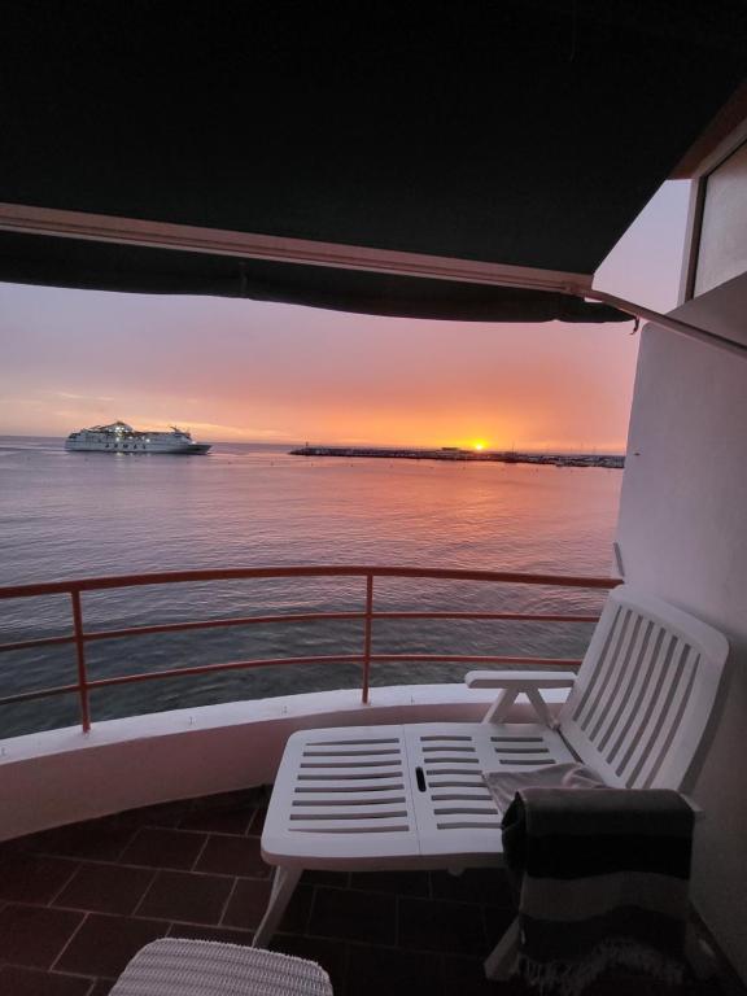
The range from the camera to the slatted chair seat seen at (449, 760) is 1.71 m.
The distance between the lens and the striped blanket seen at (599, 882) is 1.60 m.
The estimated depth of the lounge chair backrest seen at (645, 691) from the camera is 1.69 m.
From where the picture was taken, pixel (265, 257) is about 1.68 m away.
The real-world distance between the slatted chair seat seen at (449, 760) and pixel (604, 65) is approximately 2.11 m.
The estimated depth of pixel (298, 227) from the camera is 1.66 m.
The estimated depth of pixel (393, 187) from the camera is 1.64 m.
